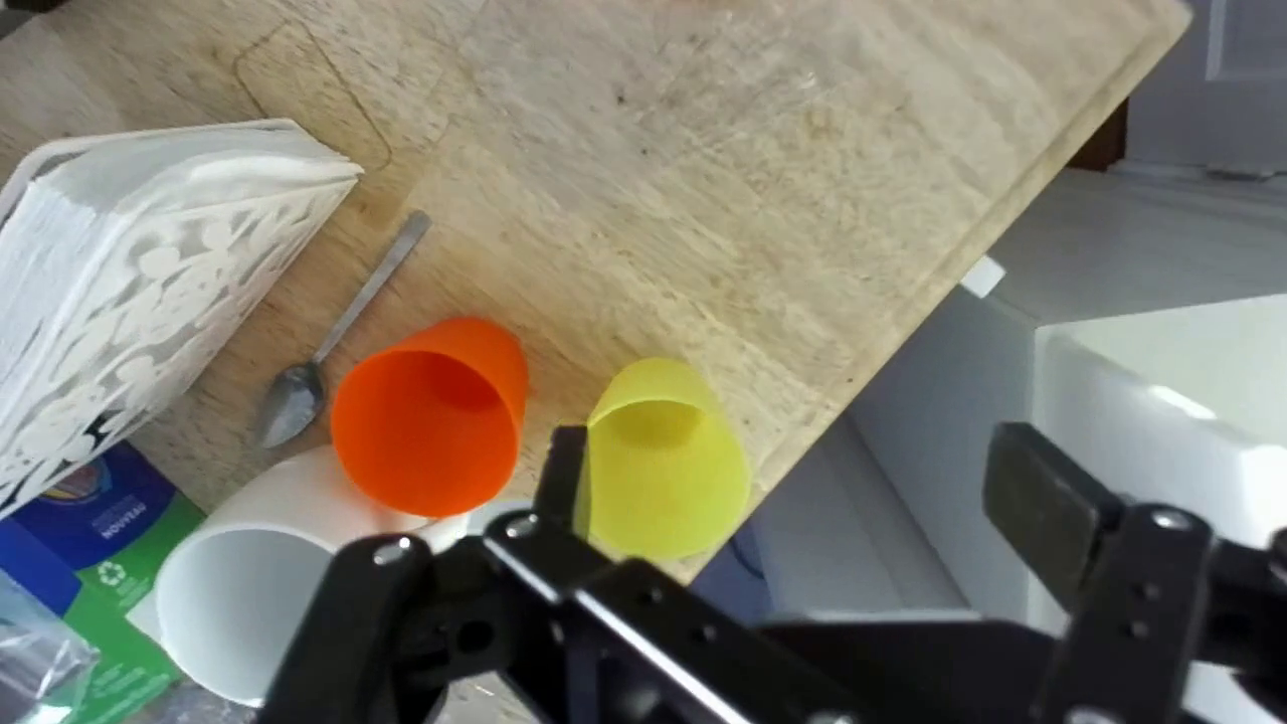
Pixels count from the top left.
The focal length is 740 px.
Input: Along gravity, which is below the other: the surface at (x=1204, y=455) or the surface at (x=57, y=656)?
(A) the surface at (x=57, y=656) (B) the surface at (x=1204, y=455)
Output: (B)
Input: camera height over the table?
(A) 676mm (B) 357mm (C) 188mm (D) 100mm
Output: (B)
